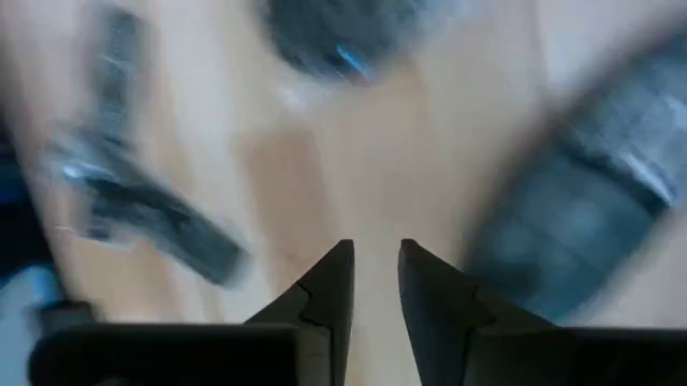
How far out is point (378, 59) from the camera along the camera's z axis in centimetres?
13.6

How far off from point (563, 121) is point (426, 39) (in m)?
0.059

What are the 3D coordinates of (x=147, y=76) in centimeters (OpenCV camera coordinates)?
(-9.8, -5.9, 17.3)

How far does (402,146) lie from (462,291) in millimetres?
83

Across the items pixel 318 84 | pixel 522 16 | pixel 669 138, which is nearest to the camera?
pixel 669 138

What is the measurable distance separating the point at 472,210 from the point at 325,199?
6.3 centimetres

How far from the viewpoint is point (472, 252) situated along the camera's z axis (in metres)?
0.139

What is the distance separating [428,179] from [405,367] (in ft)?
0.288

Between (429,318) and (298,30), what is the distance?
0.117m

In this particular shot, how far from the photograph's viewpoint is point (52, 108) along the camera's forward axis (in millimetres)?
195

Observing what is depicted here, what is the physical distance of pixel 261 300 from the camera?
0.176 m

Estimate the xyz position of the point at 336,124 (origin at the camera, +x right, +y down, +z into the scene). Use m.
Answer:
(-0.003, -0.030, 0.150)

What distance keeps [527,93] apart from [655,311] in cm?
9.3

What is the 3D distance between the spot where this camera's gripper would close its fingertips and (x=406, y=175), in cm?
4.7

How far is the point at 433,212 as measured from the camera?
0.474ft

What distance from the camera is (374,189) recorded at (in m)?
0.150

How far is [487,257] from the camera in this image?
0.430 feet

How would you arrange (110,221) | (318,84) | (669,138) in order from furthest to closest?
(110,221), (318,84), (669,138)

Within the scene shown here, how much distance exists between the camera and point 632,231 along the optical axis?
0.112 metres

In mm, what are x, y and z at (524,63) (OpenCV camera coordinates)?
(66, -48, 126)

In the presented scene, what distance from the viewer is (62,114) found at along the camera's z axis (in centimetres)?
19.3

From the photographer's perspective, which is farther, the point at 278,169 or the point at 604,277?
the point at 278,169

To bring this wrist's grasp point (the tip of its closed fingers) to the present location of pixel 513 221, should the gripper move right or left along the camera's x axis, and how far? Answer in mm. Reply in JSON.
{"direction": "right", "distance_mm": 51}

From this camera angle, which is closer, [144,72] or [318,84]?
[318,84]

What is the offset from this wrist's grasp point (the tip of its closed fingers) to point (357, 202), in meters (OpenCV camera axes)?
(-0.004, -0.015, 0.044)

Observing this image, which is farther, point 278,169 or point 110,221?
point 110,221

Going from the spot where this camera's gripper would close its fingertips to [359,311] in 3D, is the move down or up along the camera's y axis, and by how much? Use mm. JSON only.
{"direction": "down", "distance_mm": 36}
